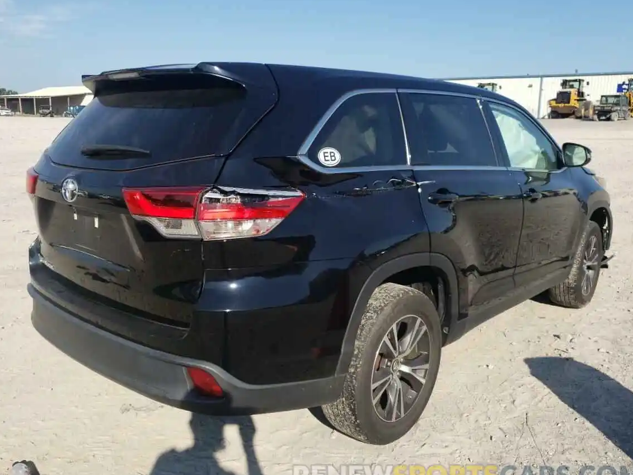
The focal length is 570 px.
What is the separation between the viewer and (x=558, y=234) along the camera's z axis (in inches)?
175

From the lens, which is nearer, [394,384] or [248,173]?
[248,173]

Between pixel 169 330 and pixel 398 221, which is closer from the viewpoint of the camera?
pixel 169 330

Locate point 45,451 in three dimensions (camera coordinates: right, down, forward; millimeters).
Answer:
(-1370, 1080, 2827)

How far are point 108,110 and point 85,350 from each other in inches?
48.2

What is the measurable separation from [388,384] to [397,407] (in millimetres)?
160

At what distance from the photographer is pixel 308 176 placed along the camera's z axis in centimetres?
246

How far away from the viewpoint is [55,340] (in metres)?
2.88

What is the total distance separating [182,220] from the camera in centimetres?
222

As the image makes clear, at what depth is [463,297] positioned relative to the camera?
11.1ft

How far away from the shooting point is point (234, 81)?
247 cm

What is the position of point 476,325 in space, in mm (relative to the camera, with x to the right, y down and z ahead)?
(1014, 557, 3622)

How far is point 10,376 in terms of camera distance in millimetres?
3519

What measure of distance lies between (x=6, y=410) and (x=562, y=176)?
421cm

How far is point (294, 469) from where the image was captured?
2.79 metres

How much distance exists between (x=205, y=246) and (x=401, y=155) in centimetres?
129

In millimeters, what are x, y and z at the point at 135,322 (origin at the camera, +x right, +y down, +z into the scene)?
(-793, 373, 2454)

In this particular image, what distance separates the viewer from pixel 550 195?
14.0ft

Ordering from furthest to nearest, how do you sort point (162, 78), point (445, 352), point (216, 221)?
point (445, 352)
point (162, 78)
point (216, 221)

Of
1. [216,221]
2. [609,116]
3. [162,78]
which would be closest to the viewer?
[216,221]

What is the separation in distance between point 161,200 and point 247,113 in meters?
0.54

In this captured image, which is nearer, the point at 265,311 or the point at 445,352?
the point at 265,311

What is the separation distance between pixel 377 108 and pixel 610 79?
7017 centimetres
